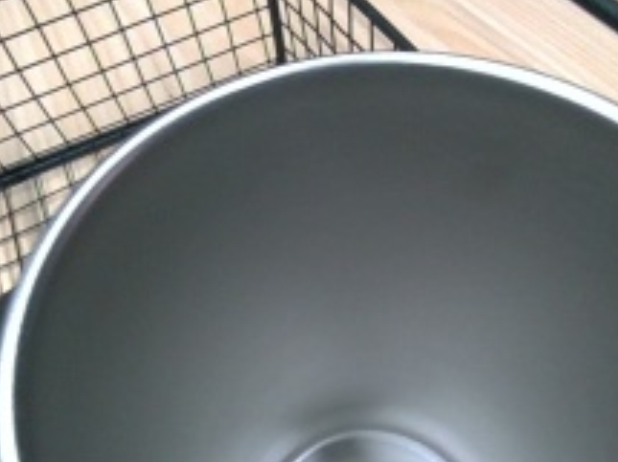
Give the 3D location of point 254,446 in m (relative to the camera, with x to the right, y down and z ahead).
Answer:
(-0.010, 0.038, 0.109)

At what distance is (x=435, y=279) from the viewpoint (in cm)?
10.5

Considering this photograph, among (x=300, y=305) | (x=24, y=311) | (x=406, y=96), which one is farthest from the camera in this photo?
(x=300, y=305)

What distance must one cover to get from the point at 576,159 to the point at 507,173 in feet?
0.035

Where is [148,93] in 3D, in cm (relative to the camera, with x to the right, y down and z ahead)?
(-7.0, -6.0, 27.7)

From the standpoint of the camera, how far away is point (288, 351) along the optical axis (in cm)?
10.9

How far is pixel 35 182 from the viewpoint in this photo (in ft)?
0.827

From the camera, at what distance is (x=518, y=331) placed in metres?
0.101

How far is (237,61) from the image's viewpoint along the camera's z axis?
28.6 centimetres

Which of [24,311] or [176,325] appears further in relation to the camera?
[176,325]

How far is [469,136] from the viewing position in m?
0.088

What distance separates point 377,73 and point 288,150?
0.016m

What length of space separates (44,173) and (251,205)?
19.2cm

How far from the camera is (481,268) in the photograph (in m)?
0.101

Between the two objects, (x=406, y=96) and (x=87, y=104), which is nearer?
(x=406, y=96)

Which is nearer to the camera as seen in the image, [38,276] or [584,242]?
[38,276]

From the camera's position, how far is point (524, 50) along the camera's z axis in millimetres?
274

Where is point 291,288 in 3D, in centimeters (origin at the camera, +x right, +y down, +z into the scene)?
(-0.3, 1.0, 10.4)

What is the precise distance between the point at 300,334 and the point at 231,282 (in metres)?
0.019

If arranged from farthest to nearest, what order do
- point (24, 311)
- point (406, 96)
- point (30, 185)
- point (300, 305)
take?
point (30, 185) → point (300, 305) → point (406, 96) → point (24, 311)

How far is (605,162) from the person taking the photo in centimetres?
7.9

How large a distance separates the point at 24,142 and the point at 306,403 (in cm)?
20.5
